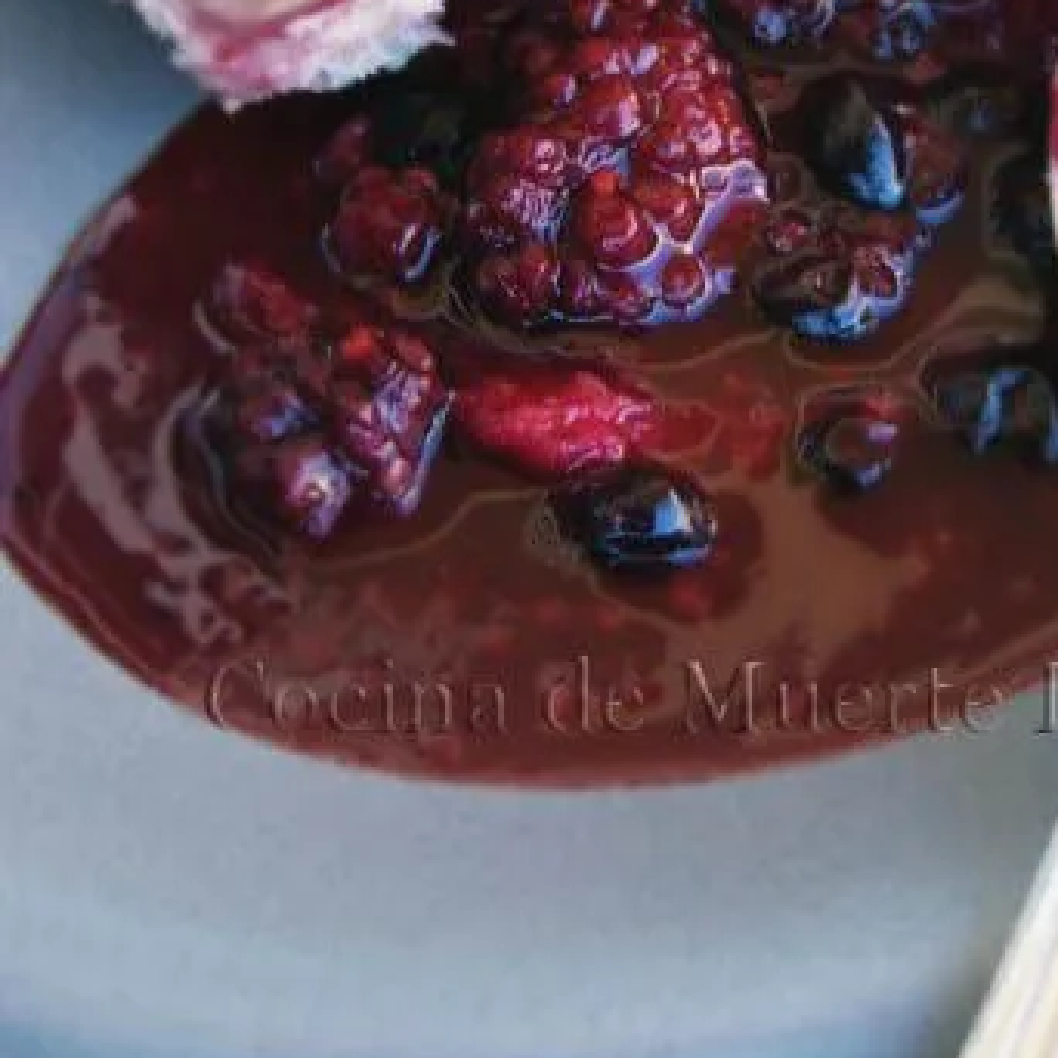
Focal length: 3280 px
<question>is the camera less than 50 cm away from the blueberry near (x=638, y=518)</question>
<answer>Yes.</answer>
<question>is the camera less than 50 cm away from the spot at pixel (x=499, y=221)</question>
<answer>Yes.</answer>
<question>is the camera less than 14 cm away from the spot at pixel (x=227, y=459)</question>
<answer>No.</answer>
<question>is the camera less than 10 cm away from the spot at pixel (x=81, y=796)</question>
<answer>No.</answer>
